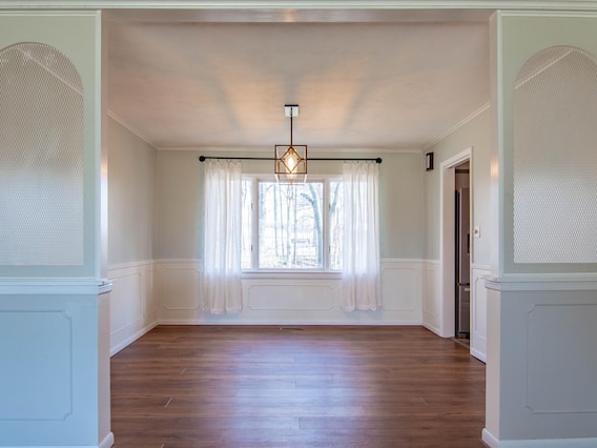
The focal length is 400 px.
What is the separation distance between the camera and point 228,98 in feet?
11.7

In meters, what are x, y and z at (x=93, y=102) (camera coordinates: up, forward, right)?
(0.67, 2.15, -1.13)

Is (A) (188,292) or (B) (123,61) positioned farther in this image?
(A) (188,292)

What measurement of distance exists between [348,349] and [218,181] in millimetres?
2801

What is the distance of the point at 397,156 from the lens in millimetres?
5673

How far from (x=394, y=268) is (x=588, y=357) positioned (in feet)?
11.2

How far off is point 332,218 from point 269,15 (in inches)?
148

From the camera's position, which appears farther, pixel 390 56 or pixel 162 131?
pixel 162 131

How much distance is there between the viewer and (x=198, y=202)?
557 cm

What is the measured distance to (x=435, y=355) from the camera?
418cm

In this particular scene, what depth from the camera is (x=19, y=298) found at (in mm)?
2126

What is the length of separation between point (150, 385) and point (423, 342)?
10.1 ft

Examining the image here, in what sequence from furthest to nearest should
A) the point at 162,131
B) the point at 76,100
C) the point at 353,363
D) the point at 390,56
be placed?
the point at 162,131
the point at 353,363
the point at 390,56
the point at 76,100

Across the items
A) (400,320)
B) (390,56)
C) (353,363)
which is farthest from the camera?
(400,320)

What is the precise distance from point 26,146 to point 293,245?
390 cm

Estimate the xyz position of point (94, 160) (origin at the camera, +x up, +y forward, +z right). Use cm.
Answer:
(35, 216, -112)

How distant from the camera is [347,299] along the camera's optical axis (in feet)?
18.1

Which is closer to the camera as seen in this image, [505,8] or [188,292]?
[505,8]

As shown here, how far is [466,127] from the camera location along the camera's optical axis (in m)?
4.31

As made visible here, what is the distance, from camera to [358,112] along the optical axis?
3.94 m

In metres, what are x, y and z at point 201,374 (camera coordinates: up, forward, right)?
(-1.36, 3.55, -0.88)

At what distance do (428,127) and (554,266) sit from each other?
2672 millimetres

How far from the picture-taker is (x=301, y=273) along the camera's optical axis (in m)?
5.61
